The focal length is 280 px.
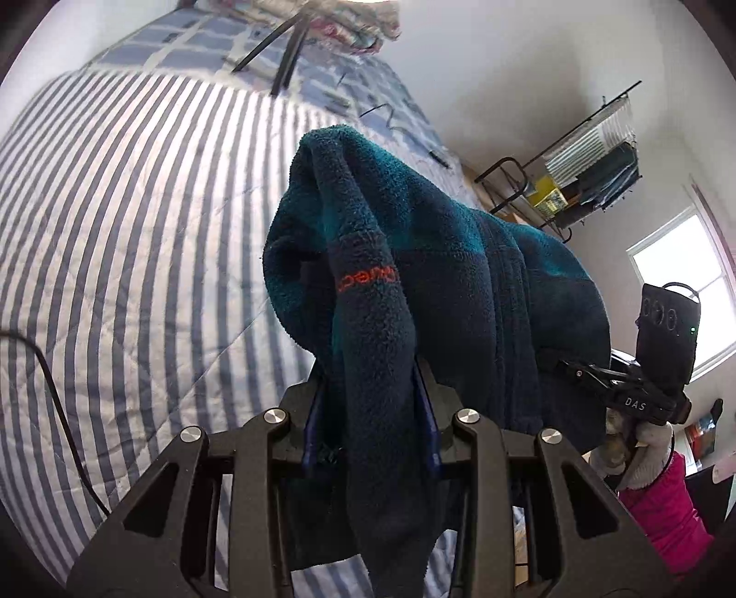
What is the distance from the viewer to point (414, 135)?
0.72 metres

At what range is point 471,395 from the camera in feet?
0.42

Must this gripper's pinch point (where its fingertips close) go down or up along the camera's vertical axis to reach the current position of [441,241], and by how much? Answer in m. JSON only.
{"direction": "up", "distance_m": 0.057}

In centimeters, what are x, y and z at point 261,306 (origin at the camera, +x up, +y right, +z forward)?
(-1.2, -9.9, 24.6)

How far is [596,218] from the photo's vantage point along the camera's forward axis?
2.58 m

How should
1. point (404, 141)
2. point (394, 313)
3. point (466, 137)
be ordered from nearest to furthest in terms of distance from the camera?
point (394, 313)
point (404, 141)
point (466, 137)

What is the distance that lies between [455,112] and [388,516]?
2.08 meters

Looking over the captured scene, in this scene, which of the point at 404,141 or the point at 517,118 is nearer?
the point at 404,141

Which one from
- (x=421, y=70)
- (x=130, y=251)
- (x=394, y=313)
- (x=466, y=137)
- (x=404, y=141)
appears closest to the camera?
(x=394, y=313)

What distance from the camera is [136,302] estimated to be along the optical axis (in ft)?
0.54

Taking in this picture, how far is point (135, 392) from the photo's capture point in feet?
0.46

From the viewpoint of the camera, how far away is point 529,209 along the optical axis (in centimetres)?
222.4

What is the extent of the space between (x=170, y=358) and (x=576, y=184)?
113.51 inches

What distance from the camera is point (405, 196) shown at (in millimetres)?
112

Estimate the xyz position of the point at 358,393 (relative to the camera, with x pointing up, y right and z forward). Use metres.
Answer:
(-0.033, -0.004, 0.088)

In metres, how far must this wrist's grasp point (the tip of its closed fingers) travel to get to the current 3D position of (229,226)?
0.22

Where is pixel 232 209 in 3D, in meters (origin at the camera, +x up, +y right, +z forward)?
(0.088, -0.145, 0.265)

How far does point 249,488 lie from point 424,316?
0.09 meters

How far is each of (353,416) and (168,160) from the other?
0.32m

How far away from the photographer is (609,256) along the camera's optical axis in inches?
100.10

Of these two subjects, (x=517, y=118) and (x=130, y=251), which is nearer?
(x=130, y=251)

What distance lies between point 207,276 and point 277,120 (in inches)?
11.94

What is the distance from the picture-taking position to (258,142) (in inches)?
12.98

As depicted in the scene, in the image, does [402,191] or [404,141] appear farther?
[404,141]

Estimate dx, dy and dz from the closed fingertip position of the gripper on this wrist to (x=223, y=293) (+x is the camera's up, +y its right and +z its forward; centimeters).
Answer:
(3.4, -12.9, 9.7)

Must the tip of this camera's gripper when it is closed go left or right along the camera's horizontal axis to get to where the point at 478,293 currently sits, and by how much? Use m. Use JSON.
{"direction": "right", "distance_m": 0.049}

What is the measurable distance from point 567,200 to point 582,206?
0.18 m
